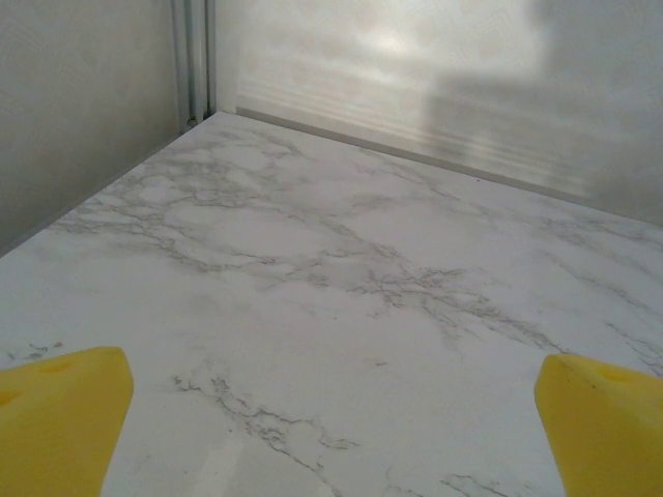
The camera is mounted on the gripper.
* **farther object (the spot at pixel (x=243, y=70) | the spot at pixel (x=602, y=133)):** The spot at pixel (x=243, y=70).
* **the spot at pixel (x=200, y=103)/the spot at pixel (x=456, y=36) closer to camera:** The spot at pixel (x=456, y=36).
* **depth reading for the spot at pixel (x=61, y=62):** 11.9 inches.
* **depth at the spot at pixel (x=629, y=138):** 16.0 inches.
* **the spot at pixel (x=635, y=192) z distance from camera:** 17.1 inches.
* **Distance (the spot at pixel (x=629, y=138), the spot at pixel (x=243, y=70)):** 16.6 inches.
